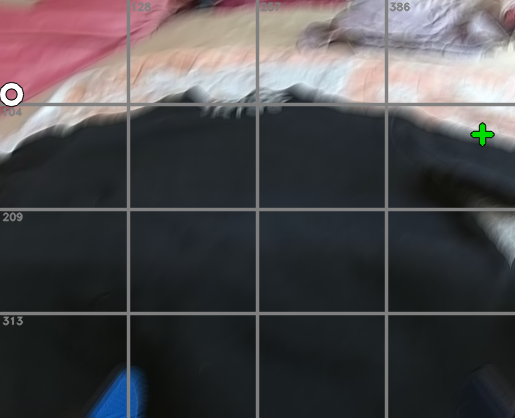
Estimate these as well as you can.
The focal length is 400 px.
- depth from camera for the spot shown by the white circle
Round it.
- Approximately 0.74 metres.
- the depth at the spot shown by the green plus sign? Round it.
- Approximately 0.39 metres.
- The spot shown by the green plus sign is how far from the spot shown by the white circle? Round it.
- Approximately 0.89 metres.
